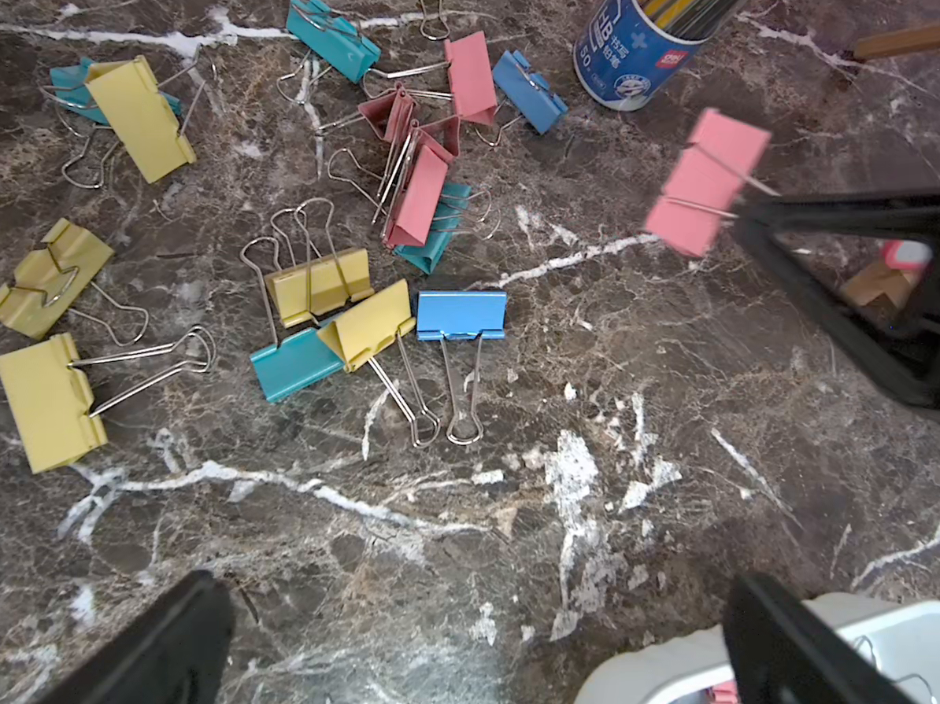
**Question:** How far should I advance the hand so its fingertips are level with the yellow clip near 61,267?
**Answer:** 159 mm ahead.

**Question:** How far off is the pink clip near 471,76 from the hand's fingertips?
**Answer:** 295 mm, roughly.

**Question:** Please report the distance between the lens and the blue binder clip near 297,362.
**Answer:** That's 264 mm.

**Question:** The blue binder clip near 297,362, left or right of the fingertips, and how much?
**Answer:** It comes to 89 mm left.

**Question:** You're trying to reach the yellow clip near 61,267. Move left or right?
**Answer:** I'd say left.

